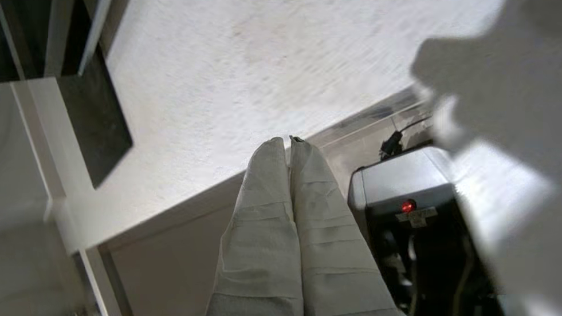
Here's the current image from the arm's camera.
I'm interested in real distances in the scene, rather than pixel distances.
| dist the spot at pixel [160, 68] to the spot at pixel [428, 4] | 26.4 cm |
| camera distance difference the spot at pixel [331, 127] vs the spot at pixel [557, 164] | 6.9 cm |
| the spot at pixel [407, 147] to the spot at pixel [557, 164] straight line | 5.7 cm |
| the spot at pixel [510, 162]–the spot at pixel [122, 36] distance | 38.5 cm |
